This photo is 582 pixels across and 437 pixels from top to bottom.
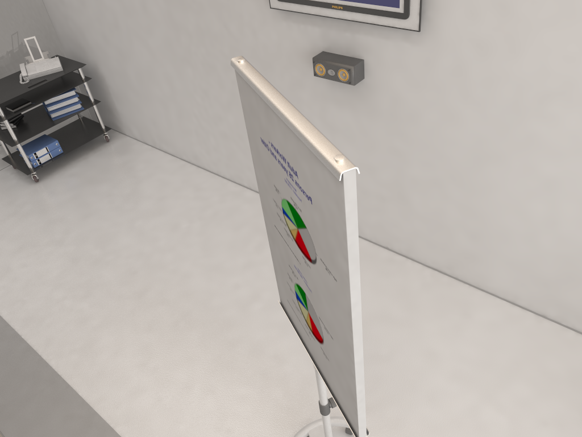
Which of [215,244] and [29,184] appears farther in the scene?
[29,184]

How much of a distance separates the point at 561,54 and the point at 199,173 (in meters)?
3.31

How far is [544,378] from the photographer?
281 cm

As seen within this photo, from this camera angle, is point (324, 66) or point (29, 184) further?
point (29, 184)

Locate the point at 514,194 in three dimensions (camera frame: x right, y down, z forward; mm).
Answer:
(1228, -133, 2768)

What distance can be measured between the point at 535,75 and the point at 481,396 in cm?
170

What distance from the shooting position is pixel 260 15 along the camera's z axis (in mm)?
3244

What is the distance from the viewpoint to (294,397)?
290 centimetres

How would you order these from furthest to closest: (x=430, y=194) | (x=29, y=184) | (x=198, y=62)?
(x=29, y=184) → (x=198, y=62) → (x=430, y=194)

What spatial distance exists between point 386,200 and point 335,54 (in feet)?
3.39

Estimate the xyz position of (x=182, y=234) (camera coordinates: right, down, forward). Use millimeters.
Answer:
(-893, 128, 4137)

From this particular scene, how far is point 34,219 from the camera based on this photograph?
4.53 m

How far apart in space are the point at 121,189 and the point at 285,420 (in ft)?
9.35

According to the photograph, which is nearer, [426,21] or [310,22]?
[426,21]

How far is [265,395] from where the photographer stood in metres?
2.94

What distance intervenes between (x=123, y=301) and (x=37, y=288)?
29.9 inches

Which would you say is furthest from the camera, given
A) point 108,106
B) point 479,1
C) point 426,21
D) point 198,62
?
point 108,106

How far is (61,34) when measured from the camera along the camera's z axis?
521cm

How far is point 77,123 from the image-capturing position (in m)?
5.58

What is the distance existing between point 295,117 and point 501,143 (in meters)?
1.88

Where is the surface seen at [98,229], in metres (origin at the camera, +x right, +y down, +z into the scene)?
(-1.65, 0.09, 4.32)

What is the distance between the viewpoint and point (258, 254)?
12.6 ft

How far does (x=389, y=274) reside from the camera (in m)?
3.54
